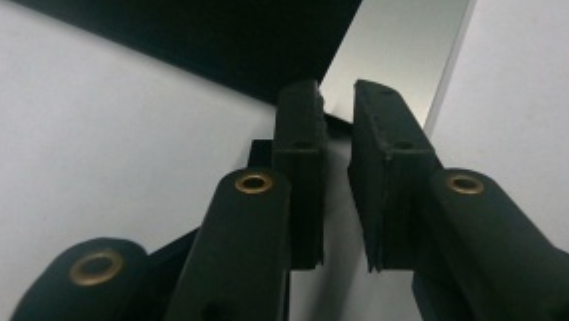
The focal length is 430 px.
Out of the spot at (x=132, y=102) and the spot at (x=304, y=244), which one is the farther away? The spot at (x=132, y=102)
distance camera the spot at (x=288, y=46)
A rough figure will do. 116 millimetres
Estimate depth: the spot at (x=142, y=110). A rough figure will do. 117 millimetres
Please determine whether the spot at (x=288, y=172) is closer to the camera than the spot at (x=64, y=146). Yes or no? Yes
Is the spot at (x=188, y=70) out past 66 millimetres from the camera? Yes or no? Yes
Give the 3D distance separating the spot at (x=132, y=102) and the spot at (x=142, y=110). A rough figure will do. 4 millimetres
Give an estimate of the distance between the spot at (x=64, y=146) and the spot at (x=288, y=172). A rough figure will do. 67 millimetres
